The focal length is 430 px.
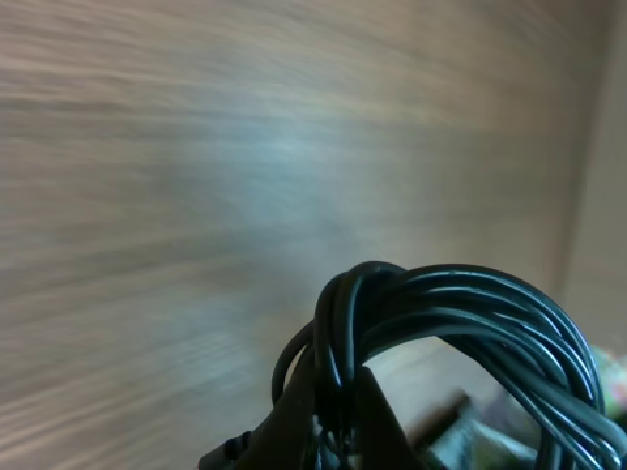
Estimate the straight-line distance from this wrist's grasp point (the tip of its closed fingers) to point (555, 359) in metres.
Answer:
0.063

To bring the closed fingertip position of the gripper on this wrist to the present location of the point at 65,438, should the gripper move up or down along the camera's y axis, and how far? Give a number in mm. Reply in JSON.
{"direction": "down", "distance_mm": 63}

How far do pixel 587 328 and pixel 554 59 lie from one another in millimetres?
531

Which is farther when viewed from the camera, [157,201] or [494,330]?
[157,201]

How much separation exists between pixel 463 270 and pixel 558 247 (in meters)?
0.715

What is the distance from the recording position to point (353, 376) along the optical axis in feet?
0.275

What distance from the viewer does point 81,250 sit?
0.193m

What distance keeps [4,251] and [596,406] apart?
21.4cm

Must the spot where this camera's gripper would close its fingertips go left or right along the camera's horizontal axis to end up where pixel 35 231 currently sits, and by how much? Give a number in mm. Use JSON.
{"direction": "left", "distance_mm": 118}

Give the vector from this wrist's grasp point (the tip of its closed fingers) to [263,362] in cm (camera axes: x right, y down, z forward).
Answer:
(-3.7, 5.1, 18.8)

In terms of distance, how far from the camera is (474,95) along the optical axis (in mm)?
398

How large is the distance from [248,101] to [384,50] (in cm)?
12.3

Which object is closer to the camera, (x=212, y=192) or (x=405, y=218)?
(x=212, y=192)

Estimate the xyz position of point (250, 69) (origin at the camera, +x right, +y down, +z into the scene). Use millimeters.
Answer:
(-34, -89, 230)

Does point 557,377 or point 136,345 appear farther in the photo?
point 136,345

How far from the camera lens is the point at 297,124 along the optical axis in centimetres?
26.0

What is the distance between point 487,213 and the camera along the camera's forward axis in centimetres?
47.7

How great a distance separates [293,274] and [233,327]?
0.052m

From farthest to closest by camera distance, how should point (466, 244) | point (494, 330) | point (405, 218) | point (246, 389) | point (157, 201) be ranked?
point (466, 244), point (405, 218), point (246, 389), point (157, 201), point (494, 330)

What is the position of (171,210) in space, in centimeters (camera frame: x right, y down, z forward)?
(-7.1, -1.2, 21.7)

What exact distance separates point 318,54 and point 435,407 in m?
0.418

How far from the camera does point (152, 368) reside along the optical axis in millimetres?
229

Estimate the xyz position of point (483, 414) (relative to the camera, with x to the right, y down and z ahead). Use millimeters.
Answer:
(228, 240, 551)

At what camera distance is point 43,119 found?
6.80 inches

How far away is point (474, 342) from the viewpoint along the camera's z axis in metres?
0.106

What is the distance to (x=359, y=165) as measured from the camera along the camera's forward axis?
30.7 cm

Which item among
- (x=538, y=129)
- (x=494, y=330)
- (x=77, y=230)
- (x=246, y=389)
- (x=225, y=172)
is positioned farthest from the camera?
(x=538, y=129)
